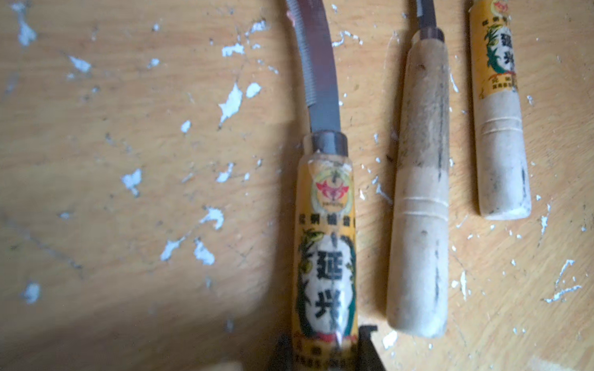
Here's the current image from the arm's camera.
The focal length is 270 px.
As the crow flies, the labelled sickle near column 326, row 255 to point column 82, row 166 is 7.5 centimeters.
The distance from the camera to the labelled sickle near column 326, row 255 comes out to 7.8 centimeters.
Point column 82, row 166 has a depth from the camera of 8.4 centimeters.
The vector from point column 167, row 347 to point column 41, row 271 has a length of 3.9 centimeters.
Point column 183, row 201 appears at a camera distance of 9.2 centimeters.
